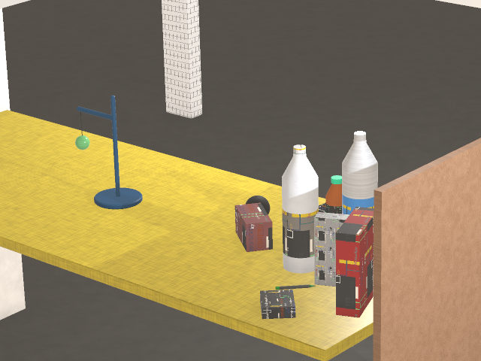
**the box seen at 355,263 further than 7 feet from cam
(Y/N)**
Y.

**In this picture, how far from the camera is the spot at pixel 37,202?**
Around 14.8 feet.

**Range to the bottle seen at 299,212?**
The camera is 13.0 feet from the bottle seen at 299,212.

